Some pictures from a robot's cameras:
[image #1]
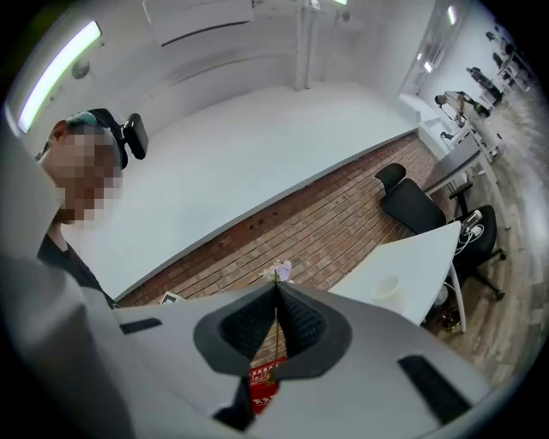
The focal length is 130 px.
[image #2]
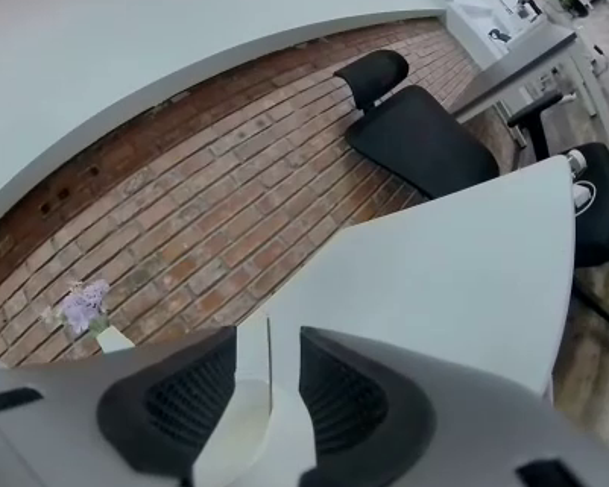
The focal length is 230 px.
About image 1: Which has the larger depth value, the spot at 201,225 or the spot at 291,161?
spot at 291,161
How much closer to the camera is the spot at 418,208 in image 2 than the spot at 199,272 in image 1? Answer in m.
0.318
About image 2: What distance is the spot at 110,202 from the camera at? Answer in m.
0.518
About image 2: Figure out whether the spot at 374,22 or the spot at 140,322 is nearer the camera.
spot at 140,322
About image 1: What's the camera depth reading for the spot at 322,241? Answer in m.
0.871
